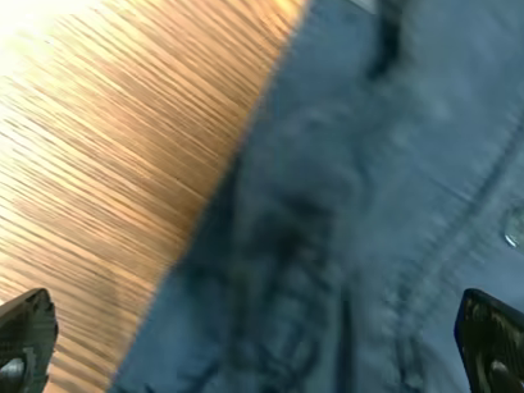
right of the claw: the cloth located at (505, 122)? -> Yes.
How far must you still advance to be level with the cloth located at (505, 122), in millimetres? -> The along-axis distance from the fingertips to the cloth located at (505, 122) works out to 87 mm.
